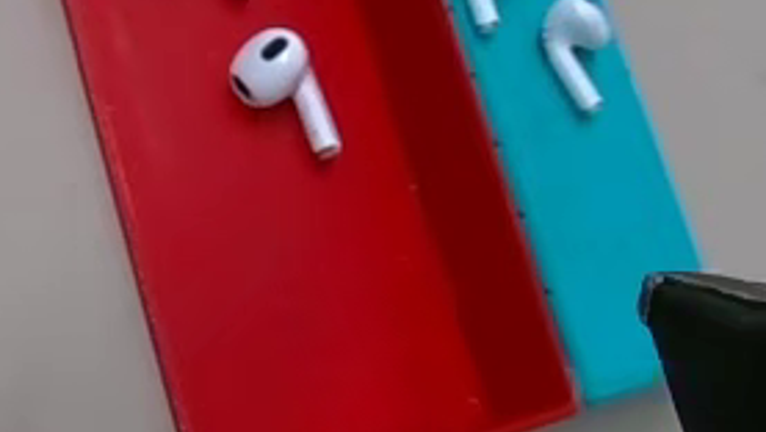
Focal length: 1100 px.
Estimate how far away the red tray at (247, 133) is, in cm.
23.4
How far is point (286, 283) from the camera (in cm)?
23.3
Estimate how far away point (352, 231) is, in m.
0.242
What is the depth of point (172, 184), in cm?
23.0
